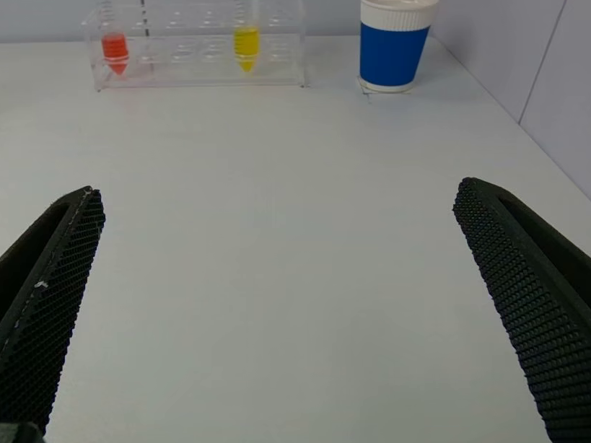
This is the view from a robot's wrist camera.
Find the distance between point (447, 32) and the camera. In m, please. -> 0.630
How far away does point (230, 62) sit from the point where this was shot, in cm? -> 53.6
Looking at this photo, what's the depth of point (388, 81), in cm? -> 50.7
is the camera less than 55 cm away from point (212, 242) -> yes
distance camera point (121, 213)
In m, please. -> 0.340
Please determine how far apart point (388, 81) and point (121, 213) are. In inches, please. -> 12.4
